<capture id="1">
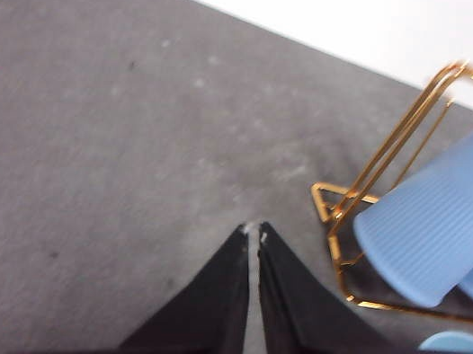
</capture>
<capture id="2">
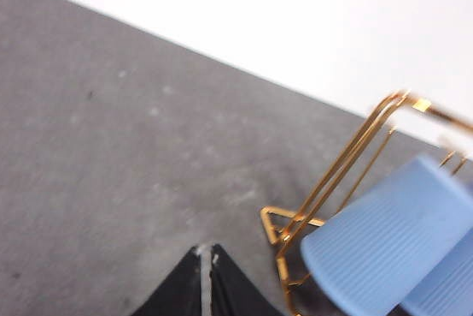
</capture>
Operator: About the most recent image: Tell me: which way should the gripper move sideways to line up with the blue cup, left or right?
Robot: Right.
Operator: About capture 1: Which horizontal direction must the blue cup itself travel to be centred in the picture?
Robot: Left.
